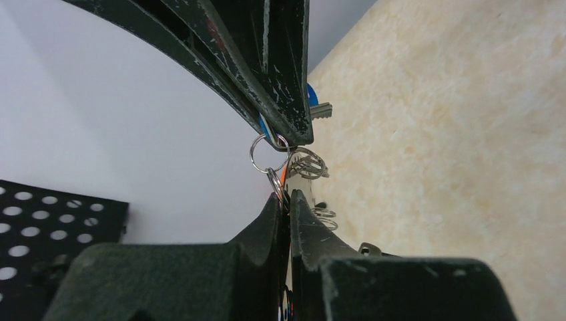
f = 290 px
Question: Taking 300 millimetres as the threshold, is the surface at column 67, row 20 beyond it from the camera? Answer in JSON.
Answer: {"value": true}

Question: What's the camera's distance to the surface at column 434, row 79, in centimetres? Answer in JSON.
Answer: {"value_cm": 50.6}

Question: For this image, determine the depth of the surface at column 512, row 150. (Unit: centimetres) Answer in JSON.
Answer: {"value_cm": 37.0}

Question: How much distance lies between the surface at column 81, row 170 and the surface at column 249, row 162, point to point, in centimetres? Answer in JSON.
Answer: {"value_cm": 42.5}

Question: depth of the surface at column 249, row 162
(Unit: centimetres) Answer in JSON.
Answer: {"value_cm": 88.1}

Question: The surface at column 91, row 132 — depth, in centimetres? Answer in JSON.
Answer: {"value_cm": 70.2}

